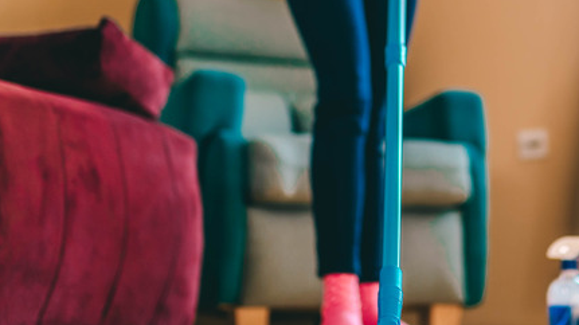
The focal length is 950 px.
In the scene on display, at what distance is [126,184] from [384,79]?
483 millimetres

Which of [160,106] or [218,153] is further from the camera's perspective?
[218,153]

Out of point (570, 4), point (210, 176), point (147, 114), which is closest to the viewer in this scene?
point (147, 114)

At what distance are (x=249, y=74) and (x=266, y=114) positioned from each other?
186 millimetres

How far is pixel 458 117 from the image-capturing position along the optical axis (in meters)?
2.56

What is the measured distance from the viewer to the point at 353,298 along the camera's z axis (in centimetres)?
138

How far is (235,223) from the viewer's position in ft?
7.35

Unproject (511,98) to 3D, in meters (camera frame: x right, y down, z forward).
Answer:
(0.72, -0.21, 3.04)

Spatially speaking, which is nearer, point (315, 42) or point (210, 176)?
point (315, 42)

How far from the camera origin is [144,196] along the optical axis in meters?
1.71

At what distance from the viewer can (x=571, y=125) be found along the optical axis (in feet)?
9.62

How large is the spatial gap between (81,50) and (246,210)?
73cm

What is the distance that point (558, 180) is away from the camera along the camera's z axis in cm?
293

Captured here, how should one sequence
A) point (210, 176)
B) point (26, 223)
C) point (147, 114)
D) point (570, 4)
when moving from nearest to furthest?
point (26, 223) < point (147, 114) < point (210, 176) < point (570, 4)

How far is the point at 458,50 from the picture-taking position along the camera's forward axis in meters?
3.17

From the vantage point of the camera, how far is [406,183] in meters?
2.36

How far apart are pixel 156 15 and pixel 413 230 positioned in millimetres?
1211

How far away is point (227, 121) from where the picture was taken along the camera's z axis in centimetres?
242

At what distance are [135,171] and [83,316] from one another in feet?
0.89

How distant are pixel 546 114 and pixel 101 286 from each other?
5.94ft

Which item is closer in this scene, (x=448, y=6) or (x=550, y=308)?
(x=550, y=308)

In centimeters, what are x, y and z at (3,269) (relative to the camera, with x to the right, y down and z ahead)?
(-41, 15, 140)

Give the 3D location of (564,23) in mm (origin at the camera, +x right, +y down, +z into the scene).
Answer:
(884, -446, 2985)
